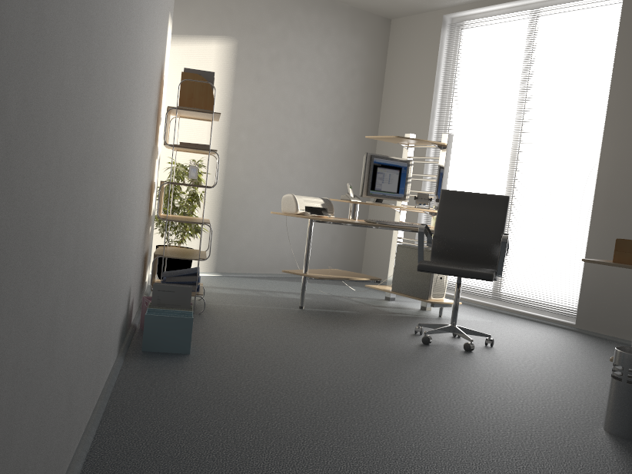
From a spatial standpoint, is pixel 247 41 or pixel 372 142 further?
pixel 372 142

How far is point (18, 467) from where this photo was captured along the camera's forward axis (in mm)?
1292

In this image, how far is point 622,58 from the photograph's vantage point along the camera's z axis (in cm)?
562

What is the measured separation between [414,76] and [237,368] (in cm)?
501

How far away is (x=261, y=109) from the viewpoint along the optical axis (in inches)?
274

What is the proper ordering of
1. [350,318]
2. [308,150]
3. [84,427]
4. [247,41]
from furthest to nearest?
[308,150] → [247,41] → [350,318] → [84,427]

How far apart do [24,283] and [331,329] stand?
3.54 meters

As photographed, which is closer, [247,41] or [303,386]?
[303,386]

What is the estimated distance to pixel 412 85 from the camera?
7.52 meters

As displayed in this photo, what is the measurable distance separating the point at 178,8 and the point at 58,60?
5.32m

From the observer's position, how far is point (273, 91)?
23.0ft

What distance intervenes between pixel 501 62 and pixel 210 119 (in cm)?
316

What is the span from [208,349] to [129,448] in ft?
4.82

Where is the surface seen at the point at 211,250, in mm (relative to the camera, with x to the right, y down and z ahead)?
(-1037, 131, 6787)

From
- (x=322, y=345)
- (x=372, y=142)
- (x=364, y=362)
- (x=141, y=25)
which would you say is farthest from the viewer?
(x=372, y=142)

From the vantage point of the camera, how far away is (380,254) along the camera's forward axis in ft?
25.5

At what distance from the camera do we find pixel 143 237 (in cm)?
433

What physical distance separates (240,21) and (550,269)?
3.75 meters

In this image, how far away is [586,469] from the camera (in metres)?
2.49

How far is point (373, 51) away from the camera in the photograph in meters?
7.74

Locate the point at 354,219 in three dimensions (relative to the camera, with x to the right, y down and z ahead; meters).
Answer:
(0.32, -0.15, 5.66)

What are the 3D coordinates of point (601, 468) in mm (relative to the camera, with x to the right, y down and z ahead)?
(1065, 863, 2516)

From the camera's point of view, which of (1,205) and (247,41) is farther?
(247,41)
